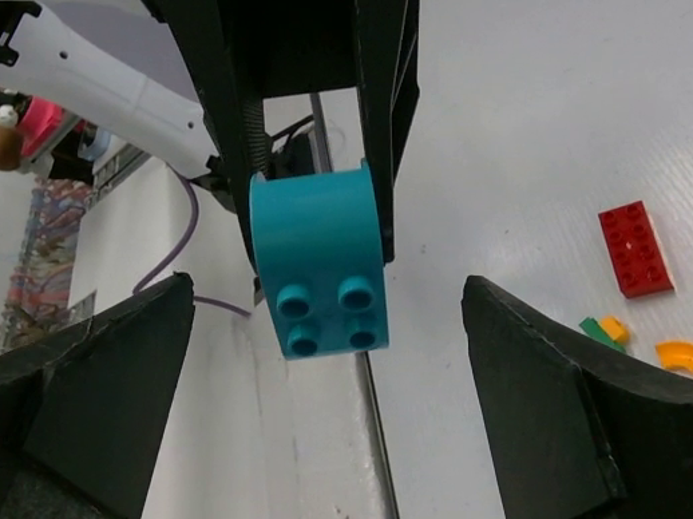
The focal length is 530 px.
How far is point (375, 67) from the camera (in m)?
0.14
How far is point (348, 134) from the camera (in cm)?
64.5
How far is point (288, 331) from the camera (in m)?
0.15
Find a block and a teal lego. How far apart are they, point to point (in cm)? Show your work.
Block: pixel (638, 265), depth ≈ 36.4 cm
Teal lego: pixel (315, 222), depth ≈ 13.1 cm
Gap in the image plane ≈ 21.4 cm
Depth gap = 36.4 − 13.1 = 23.3 cm
Distance = √(gap in the image plane² + depth gap²) = √(21.4² + 23.3²) = 31.6 cm
